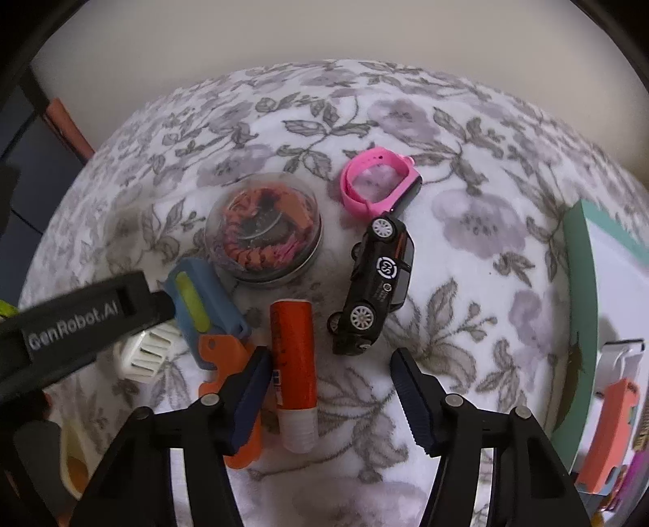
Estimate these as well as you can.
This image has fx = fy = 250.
camera to the black toy car at (375,283) distance pls -> 108 mm or so.
Looking at this photo, what's the depth of the orange glue stick at (293,365)? -> 109 mm or so.
the orange glue stick at (293,365), width -> My estimate is 20 mm.
